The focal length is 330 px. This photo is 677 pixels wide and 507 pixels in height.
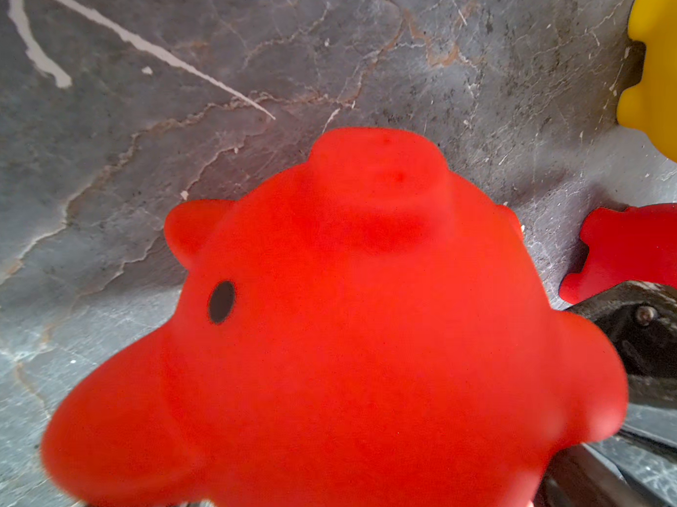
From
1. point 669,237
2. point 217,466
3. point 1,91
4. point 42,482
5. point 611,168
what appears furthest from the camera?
point 611,168

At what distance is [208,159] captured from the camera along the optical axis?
0.113 metres

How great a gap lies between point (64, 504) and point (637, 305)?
237mm

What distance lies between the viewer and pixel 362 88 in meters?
0.123

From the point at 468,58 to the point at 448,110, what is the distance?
2.1cm

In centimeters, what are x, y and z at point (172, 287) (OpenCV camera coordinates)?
(-6.0, 1.2, 12.6)

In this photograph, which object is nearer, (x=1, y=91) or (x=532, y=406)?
(x=532, y=406)

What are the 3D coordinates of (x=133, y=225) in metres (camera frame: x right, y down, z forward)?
(-0.066, -0.009, 0.112)

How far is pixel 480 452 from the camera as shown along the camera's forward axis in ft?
0.195

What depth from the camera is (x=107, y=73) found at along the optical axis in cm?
9.5

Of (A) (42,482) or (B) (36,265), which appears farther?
(A) (42,482)

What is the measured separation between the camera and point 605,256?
0.211 metres

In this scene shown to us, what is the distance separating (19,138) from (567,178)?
249 mm

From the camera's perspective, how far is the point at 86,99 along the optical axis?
96mm

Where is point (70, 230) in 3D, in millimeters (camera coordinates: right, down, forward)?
(-80, -7, 106)

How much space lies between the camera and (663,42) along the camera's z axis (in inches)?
6.25

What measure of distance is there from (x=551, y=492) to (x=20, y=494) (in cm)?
18.3

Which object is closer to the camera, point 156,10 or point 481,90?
point 156,10

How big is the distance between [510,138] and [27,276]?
201 millimetres

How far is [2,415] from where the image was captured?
4.76 inches

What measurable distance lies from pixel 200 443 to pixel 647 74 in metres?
0.262

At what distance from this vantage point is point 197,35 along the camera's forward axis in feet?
0.325

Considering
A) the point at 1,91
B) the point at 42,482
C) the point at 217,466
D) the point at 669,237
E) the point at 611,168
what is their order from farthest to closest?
1. the point at 611,168
2. the point at 669,237
3. the point at 42,482
4. the point at 1,91
5. the point at 217,466
